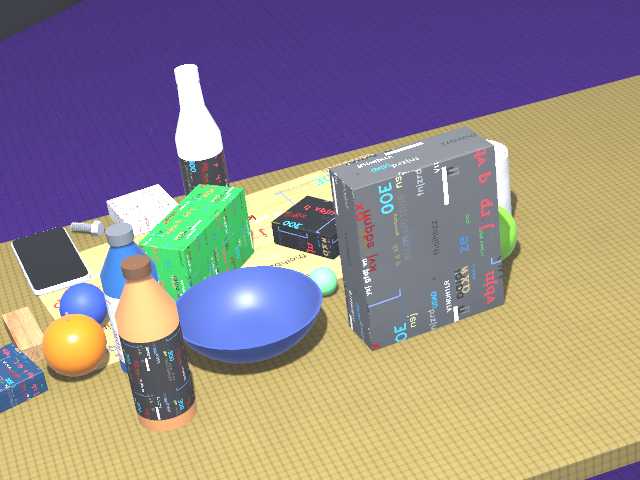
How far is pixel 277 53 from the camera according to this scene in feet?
14.699

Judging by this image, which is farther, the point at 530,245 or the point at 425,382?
the point at 530,245

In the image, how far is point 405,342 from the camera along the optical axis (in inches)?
61.12

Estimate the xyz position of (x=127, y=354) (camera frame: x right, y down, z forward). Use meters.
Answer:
(-0.201, 0.120, 1.424)

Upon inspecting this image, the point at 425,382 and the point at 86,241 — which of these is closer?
the point at 425,382

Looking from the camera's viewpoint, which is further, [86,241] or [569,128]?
[569,128]

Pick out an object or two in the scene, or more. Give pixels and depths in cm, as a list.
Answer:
- phone (50, 261): 179.9 cm
- ball (84, 302): 161.9 cm

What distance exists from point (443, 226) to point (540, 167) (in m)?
0.417

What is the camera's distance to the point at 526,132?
1.984m

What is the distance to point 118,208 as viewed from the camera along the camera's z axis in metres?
1.867

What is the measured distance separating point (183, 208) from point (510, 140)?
20.95 inches

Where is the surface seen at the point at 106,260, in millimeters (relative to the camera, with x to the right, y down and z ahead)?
(-236, 23, 1507)

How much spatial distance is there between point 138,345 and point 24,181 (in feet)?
8.381

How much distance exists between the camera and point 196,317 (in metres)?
1.606

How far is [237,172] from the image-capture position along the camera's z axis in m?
3.750

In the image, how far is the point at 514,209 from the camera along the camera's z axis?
1.790 m

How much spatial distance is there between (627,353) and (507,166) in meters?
0.322

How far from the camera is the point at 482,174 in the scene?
1.504 m
